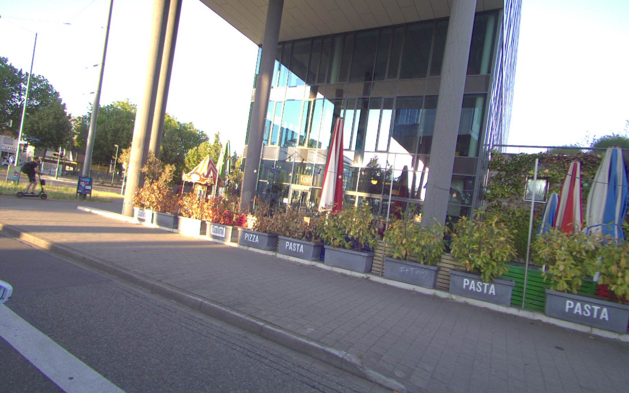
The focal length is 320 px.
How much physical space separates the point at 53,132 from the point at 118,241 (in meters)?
56.0

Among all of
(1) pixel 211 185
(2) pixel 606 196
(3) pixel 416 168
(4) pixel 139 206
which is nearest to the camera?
(2) pixel 606 196

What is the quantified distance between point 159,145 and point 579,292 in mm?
15297

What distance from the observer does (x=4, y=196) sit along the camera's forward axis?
561 inches

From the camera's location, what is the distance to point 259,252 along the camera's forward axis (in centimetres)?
814

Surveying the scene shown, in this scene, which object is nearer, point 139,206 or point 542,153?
point 139,206

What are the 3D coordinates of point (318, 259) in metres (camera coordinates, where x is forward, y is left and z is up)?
(7.63, -0.05, -1.23)

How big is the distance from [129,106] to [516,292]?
3166 inches

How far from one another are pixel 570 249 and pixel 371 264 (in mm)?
3449

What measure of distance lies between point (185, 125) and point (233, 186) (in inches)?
2748

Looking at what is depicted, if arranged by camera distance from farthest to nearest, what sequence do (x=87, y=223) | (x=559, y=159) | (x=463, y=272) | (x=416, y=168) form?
1. (x=559, y=159)
2. (x=416, y=168)
3. (x=87, y=223)
4. (x=463, y=272)

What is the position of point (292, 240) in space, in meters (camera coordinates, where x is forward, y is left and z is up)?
(7.66, 0.56, -0.80)

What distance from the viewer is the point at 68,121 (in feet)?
172

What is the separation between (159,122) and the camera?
14.5 meters

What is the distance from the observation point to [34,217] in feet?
30.1

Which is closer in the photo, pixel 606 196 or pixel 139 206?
pixel 606 196

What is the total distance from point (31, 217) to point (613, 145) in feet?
46.1

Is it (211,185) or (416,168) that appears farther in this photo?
(416,168)

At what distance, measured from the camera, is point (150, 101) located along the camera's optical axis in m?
12.5

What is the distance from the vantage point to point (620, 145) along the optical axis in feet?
20.9

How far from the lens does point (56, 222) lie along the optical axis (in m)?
8.69

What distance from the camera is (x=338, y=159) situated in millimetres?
11530

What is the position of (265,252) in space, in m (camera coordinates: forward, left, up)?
(8.10, 1.26, -1.15)
